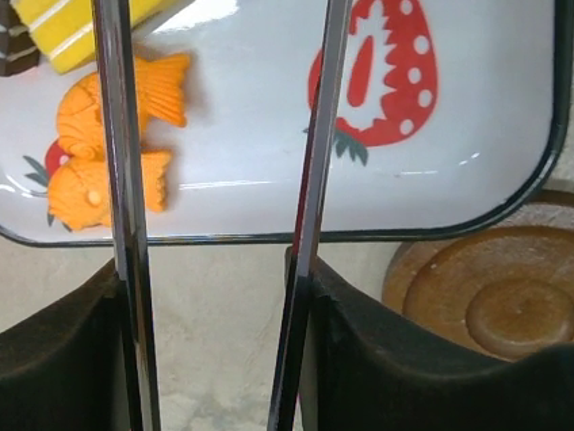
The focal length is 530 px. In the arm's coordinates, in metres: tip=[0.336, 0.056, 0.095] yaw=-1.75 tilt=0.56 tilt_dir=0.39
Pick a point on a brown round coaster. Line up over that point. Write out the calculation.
Brown round coaster: at (550, 277)
Where the gripper would land: (280, 159)
Error right in the image ≈ 0.106 m
Error up in the image ≈ -0.035 m
Image right, in the arm's axes = (cos(yaw), sin(yaw)) = (cos(-1.75), sin(-1.75)) = (-0.178, -0.984)
Image up, in the arm's axes = (-sin(yaw), cos(yaw)) = (0.984, -0.178)
Move = error right × image right + error up × image up = 0.106 × (-0.178, -0.984) + (-0.035) × (0.984, -0.178) = (-0.053, -0.098) m
New position = tip + move = (0.336, 0.056) + (-0.053, -0.098) = (0.283, -0.042) m
Distance to move = √((-0.053)² + (-0.098)²) = 0.111 m
Already lined up (within 0.02 m)? 0.111 ≥ 0.02, so no
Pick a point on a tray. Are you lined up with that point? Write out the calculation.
Tray: at (452, 114)
Where the gripper would land: (280, 159)
Error right in the image ≈ 0.062 m
Error up in the image ≈ 0.024 m
Image right, in the arm's axes = (cos(yaw), sin(yaw)) = (cos(-1.75), sin(-1.75)) = (-0.178, -0.984)
Image up, in the arm's axes = (-sin(yaw), cos(yaw)) = (0.984, -0.178)
Move = error right × image right + error up × image up = 0.062 × (-0.178, -0.984) + 0.024 × (0.984, -0.178) = (0.013, -0.065) m
New position = tip + move = (0.336, 0.056) + (0.013, -0.065) = (0.349, -0.009) m
Distance to move = √(0.013² + (-0.065)²) = 0.066 m
Lined up (within 0.02 m)? 0.066 ≥ 0.02, so no
